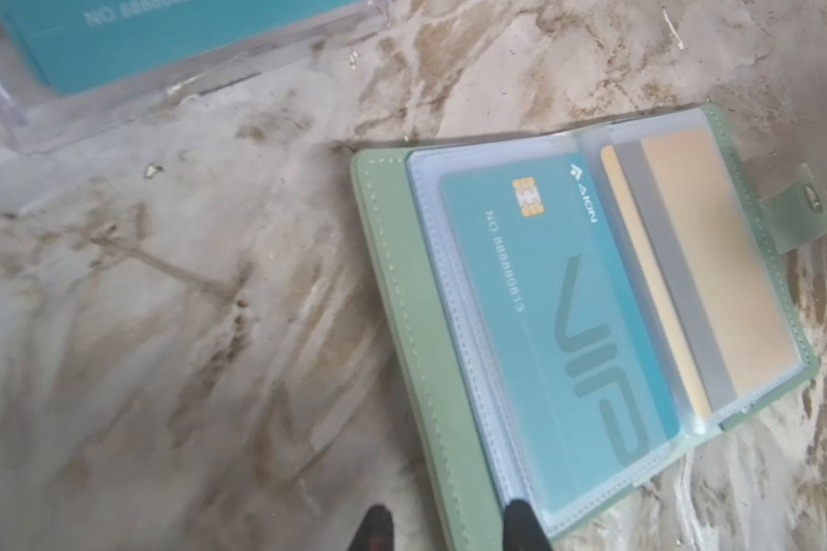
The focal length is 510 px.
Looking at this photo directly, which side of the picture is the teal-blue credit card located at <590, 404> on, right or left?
right

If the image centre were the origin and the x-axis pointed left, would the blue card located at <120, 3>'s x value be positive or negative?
positive

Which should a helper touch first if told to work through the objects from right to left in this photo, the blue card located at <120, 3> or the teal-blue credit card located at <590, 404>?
the teal-blue credit card

